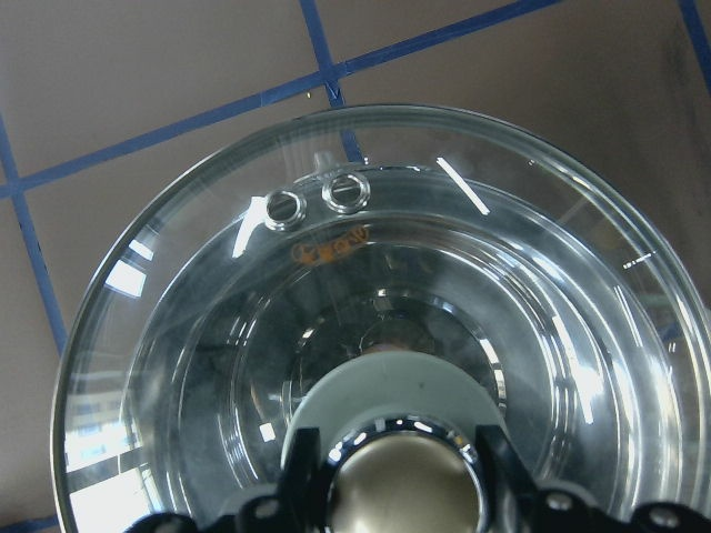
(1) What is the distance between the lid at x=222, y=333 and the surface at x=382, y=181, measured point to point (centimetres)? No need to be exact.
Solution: Straight line: 11 cm.
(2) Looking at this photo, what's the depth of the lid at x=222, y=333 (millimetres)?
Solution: Around 246 mm.
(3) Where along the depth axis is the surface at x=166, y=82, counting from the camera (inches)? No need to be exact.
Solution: Roughly 14 in.
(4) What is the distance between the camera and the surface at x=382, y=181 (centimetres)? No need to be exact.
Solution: 22 cm or so.
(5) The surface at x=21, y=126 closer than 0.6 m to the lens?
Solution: Yes
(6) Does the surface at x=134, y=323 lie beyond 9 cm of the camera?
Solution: Yes
